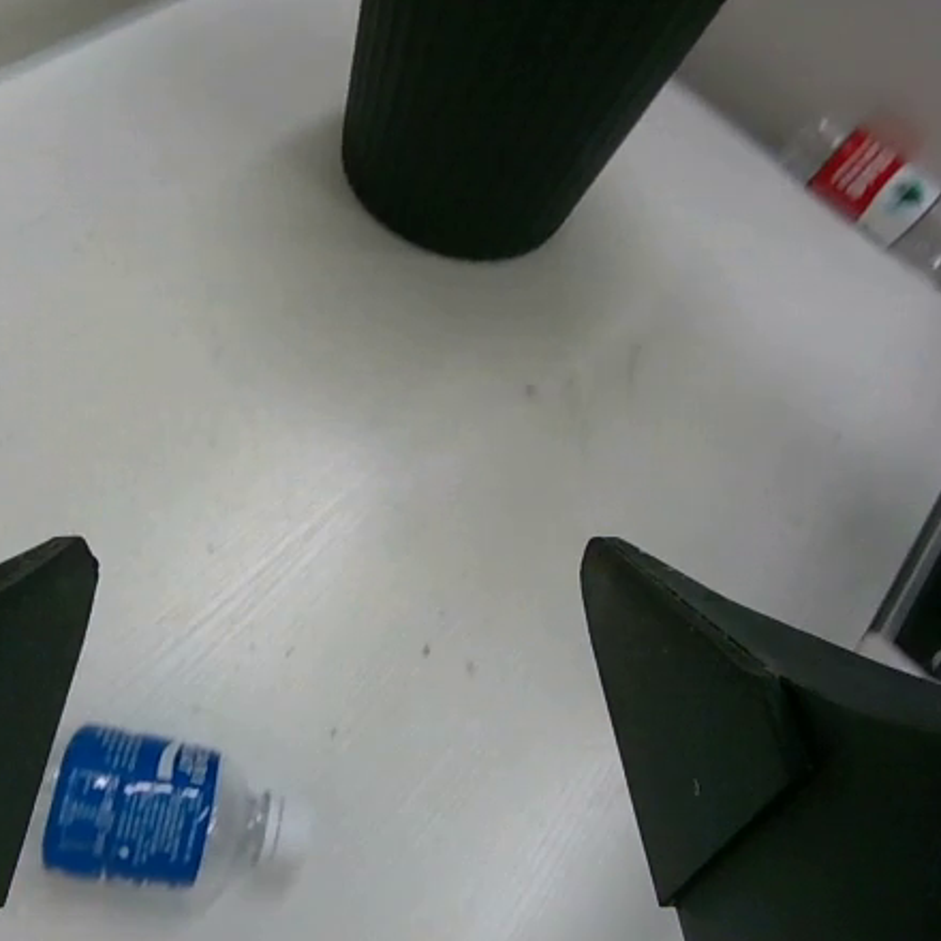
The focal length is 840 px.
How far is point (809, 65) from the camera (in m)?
0.726
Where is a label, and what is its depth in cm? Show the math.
Position in the image: (131, 811)
Edge pixels: (54, 793), (207, 826)
Apparent size = sqrt((207 - 54)^2 + (826 - 793)^2) = 157 px
Real size ≈ 6.6 cm
Distance from the camera = focal length * real size / apparent size = 840 * 6.6 / 157 = 35.3 cm
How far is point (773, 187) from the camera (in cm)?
72.8
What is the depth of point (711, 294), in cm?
65.3
